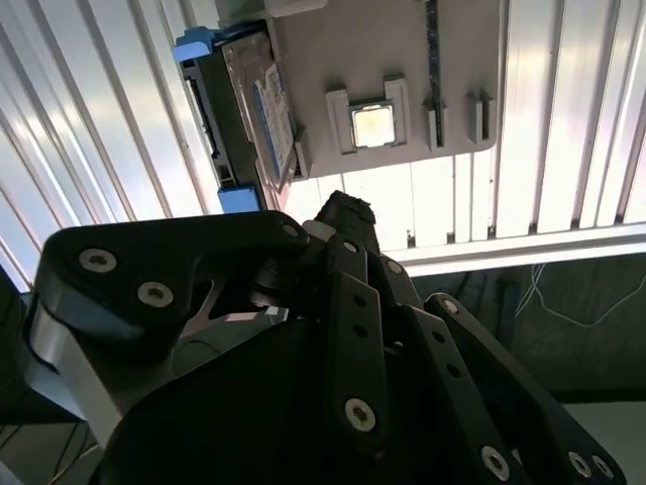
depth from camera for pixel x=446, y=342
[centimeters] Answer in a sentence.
From the viewpoint of this photo, pixel x=446, y=342 is 10 cm away.
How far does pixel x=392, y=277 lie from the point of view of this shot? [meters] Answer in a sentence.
Pixel x=392, y=277 appears at a camera distance of 0.13 m.
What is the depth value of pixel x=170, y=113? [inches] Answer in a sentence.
Seen from the camera, pixel x=170, y=113 lies at a depth of 14 in.
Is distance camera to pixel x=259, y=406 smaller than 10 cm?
Yes
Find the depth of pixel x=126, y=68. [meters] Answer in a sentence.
The z-distance from the camera to pixel x=126, y=68 is 0.33 m.
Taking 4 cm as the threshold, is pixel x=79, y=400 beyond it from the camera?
Yes
